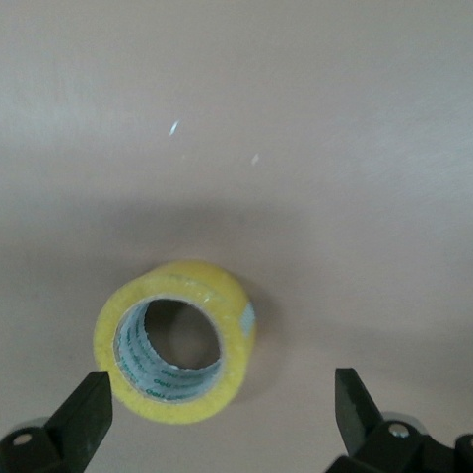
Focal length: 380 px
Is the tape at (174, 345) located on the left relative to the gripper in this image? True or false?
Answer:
True.
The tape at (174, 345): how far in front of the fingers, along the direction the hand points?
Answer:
It's 5.2in.
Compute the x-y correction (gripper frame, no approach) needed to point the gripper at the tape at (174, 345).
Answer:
The gripper should go 1.8in to the left and 1.6in down.
